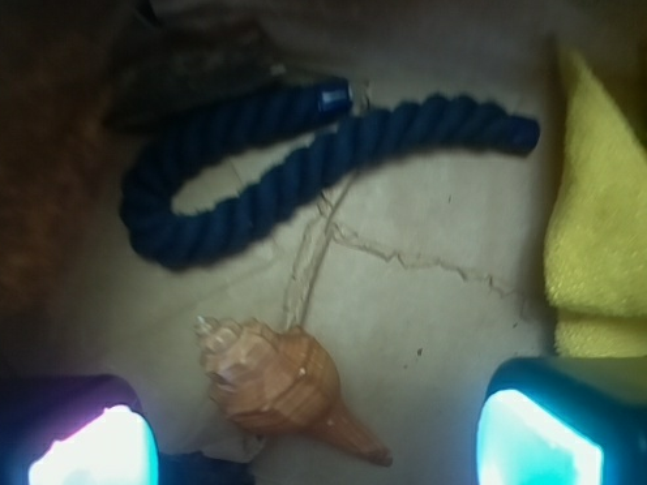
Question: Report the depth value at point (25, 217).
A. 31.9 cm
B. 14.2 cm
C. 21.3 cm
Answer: B

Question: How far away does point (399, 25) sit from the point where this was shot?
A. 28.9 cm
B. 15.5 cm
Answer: B

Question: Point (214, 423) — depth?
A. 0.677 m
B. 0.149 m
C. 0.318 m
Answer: B

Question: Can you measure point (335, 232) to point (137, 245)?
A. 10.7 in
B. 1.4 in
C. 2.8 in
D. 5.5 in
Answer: C

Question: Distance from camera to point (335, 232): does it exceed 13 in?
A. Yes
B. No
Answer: B

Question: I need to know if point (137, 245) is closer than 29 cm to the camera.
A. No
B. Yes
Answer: B

